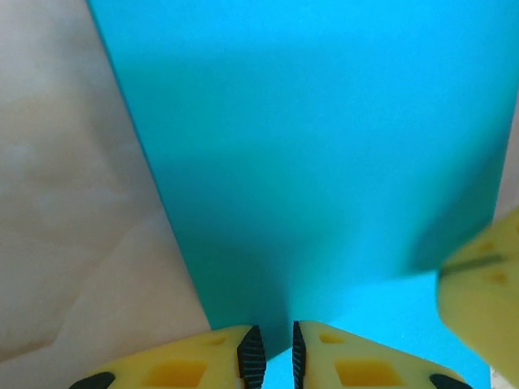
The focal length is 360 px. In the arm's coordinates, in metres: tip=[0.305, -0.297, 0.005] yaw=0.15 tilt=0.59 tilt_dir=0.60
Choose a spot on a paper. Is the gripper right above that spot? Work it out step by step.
Paper: at (329, 147)
Spot straight below the gripper: (270, 336)
Gap right in the image ≈ 0.015 m
Gap up in the image ≈ 0.048 m
Image right, in the arm's axes = (cos(yaw), sin(yaw)) = (cos(0.15), sin(0.15)) = (0.989, 0.149)
Image up, in the arm's axes = (-sin(yaw), cos(yaw)) = (-0.149, 0.989)
Move = gap right × image right + gap up × image up = 0.015 × (0.989, 0.149) + 0.048 × (-0.149, 0.989) = (0.008, 0.050) m
Goal = tip + move = (0.305, -0.297) + (0.008, 0.050) = (0.313, -0.247) m
Length of the move = √(0.008² + 0.050²) = 0.051 m
Lined up (within 0.02 m)? 0.051 ≥ 0.02, so no
